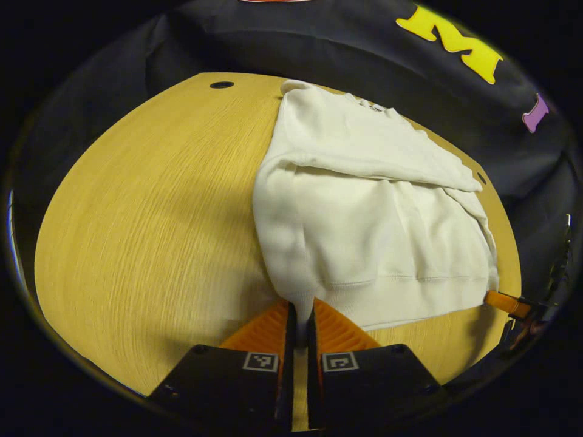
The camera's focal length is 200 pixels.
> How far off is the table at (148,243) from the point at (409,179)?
29.9 centimetres
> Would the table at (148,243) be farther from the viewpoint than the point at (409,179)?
nope
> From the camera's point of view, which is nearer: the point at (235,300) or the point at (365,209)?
the point at (235,300)
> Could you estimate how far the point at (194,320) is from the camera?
11.1 centimetres
